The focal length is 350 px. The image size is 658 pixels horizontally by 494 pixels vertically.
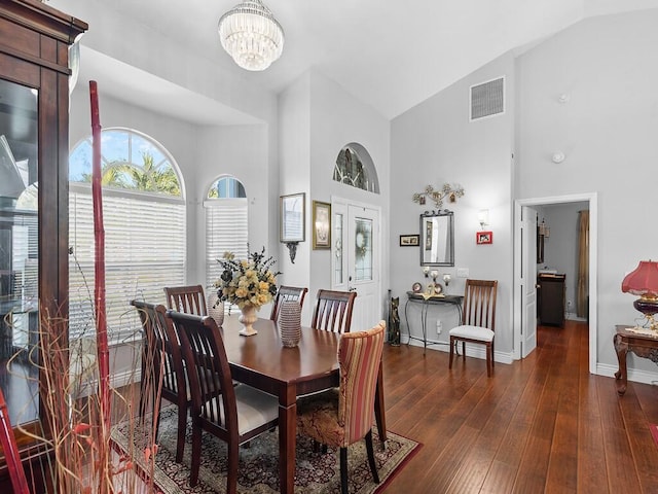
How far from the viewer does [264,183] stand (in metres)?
4.25

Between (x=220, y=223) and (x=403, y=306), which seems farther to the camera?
(x=403, y=306)

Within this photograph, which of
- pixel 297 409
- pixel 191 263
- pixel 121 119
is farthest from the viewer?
pixel 191 263

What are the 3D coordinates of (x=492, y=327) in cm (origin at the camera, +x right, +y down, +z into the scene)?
(214, 105, 456)

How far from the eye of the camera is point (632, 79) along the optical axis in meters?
3.99

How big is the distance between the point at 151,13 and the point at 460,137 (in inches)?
153

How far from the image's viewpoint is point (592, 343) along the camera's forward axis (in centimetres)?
417

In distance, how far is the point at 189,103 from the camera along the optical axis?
3725mm

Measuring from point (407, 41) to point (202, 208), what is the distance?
3.11 metres

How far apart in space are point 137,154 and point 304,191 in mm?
1916

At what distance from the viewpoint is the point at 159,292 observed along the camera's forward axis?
13.2 ft

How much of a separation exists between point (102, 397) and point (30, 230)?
27.2 inches

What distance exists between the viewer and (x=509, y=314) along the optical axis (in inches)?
178

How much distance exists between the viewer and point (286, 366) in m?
2.02

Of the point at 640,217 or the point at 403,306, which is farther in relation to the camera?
the point at 403,306

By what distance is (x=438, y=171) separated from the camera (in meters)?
5.10

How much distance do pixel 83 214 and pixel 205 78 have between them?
1798 mm

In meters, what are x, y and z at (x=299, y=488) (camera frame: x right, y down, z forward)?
(-0.18, 1.47, 2.13)

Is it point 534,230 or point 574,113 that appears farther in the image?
point 534,230

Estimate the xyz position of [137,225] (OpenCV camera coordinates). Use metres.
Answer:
(-2.11, -0.23, 3.84)

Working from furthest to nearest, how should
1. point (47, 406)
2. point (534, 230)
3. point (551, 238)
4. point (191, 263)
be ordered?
point (551, 238) > point (534, 230) > point (191, 263) > point (47, 406)

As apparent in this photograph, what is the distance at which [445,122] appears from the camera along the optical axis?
5.04m

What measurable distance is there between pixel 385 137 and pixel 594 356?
404 centimetres
